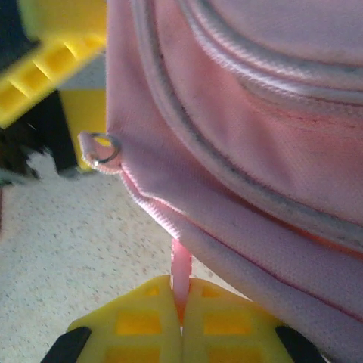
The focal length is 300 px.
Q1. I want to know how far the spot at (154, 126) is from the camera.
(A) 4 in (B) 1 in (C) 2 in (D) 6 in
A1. A

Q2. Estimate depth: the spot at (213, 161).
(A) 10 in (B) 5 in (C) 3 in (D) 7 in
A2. C

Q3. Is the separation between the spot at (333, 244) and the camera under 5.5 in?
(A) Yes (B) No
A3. A

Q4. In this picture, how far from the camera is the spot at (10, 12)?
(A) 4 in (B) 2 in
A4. A

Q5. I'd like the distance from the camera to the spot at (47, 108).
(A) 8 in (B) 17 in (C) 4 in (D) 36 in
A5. A

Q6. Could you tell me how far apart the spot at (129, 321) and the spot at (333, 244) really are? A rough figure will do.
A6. 2 in.

